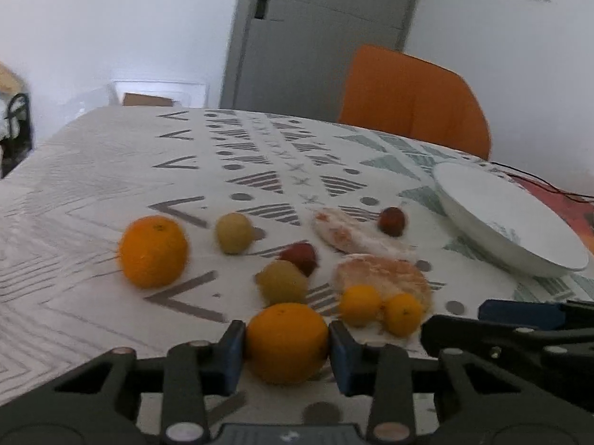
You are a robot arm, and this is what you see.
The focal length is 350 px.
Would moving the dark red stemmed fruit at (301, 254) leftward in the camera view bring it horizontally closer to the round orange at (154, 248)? yes
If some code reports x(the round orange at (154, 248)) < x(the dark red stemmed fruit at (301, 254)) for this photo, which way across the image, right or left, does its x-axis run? right
